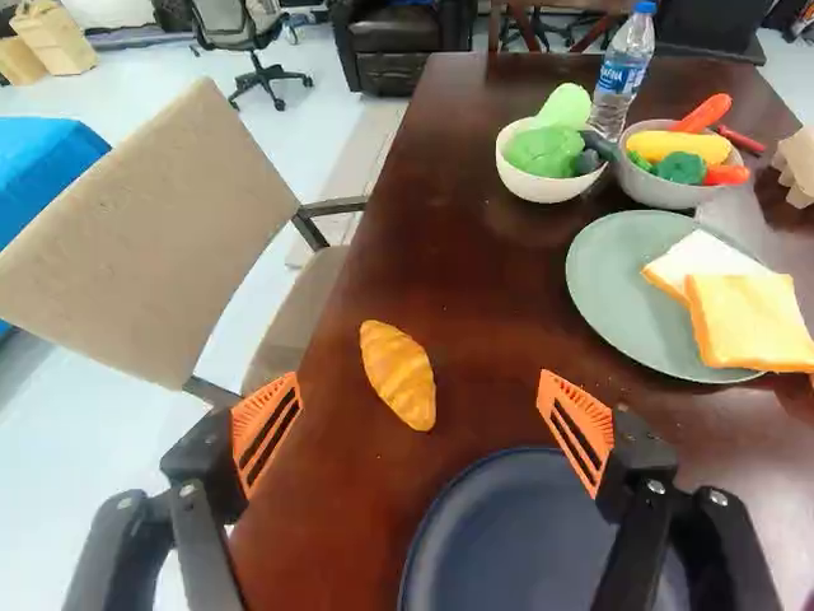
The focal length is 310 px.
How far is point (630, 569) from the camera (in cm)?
8.1
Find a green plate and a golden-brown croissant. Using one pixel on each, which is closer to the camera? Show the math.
Green plate: at (612, 287), depth: about 38.6 cm
Golden-brown croissant: at (398, 373), depth: about 31.0 cm
Comparison: 31.0 < 38.6
Closer to the camera: golden-brown croissant
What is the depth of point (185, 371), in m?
0.54
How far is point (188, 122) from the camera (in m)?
0.49
